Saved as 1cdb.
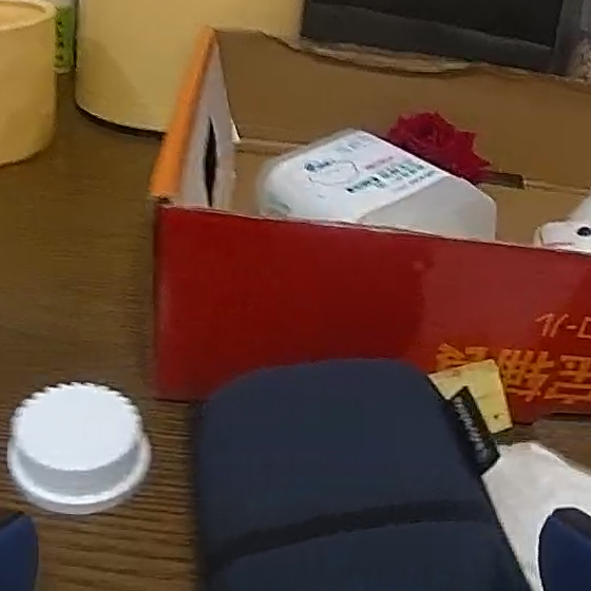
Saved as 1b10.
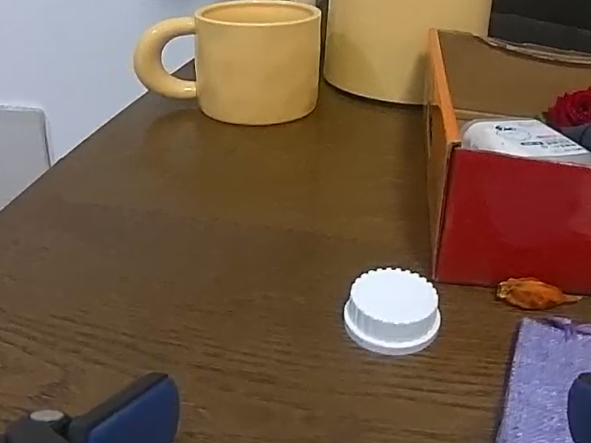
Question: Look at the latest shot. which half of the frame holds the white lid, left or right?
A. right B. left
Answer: A

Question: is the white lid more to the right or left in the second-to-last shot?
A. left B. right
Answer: A

